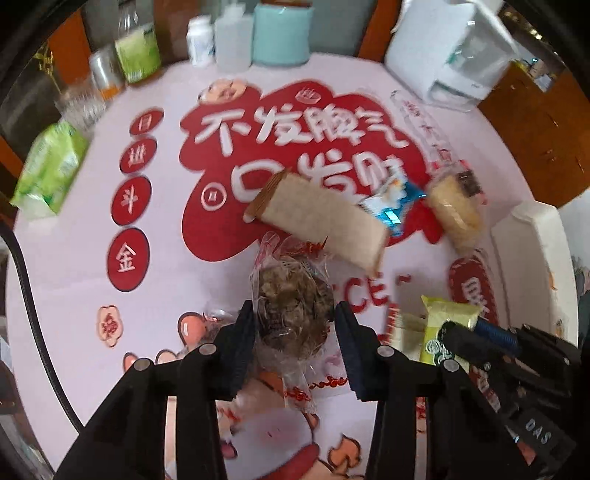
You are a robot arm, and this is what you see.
camera distance difference the spot at 380,99 vs the spot at 315,416:
15.2cm
camera distance difference the spot at 214,210 vs the spot at 313,285:
10.3cm
camera distance difference the spot at 466,151 vs the spot at 424,252:
8.8cm
estimated depth of the spot at 362,296:
19.5cm
